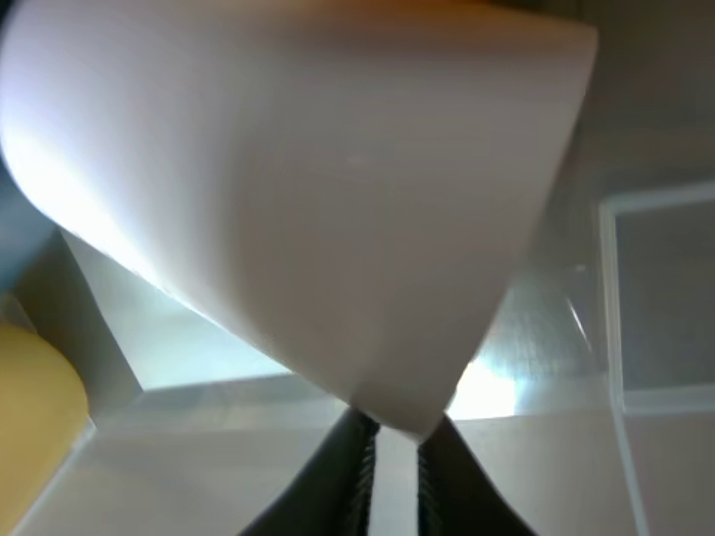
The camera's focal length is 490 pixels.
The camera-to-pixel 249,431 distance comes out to 19.0 cm.
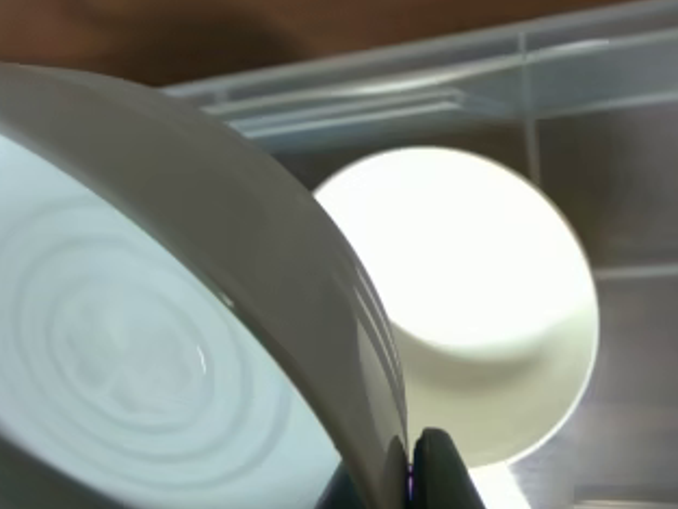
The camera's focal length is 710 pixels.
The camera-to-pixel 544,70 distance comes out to 28.1 cm.
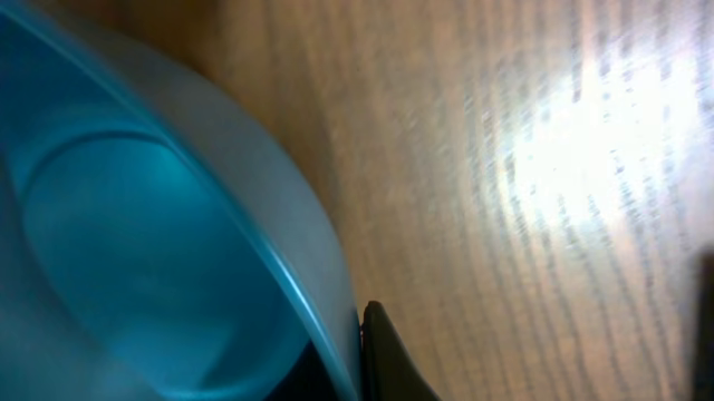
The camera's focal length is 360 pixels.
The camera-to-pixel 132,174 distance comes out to 11.1 cm.
